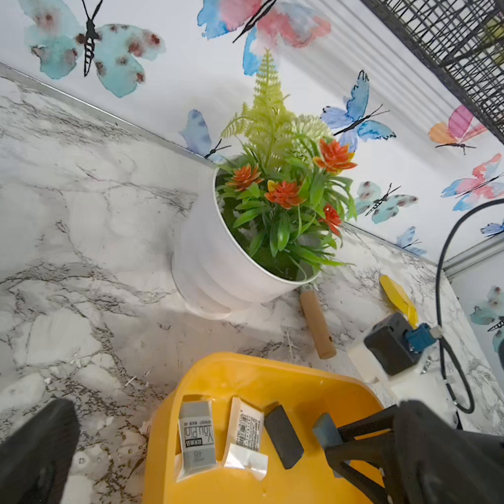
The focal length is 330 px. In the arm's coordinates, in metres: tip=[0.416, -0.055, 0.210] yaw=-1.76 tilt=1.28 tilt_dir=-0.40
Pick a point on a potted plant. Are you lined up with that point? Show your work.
Potted plant: at (256, 241)
Spot straight below the gripper: (59, 491)
Gap right in the image ≈ 0.078 m
Gap up in the image ≈ 0.150 m
Image right, in the arm's axes = (cos(yaw), sin(yaw)) = (cos(-1.76), sin(-1.76)) = (-0.188, -0.982)
Image up, in the arm's axes = (-sin(yaw), cos(yaw)) = (0.982, -0.188)
Move = gap right * image right + gap up * image up = 0.078 * (-0.188, -0.982) + 0.150 * (0.982, -0.188) = (0.133, -0.105) m
Target = tip + move = (0.416, -0.055) + (0.133, -0.105) = (0.549, -0.160) m
Distance to move = sqrt(0.133^2 + (-0.105)^2) = 0.169 m
Lined up (within 0.02 m)? 0.169 >= 0.02, so no
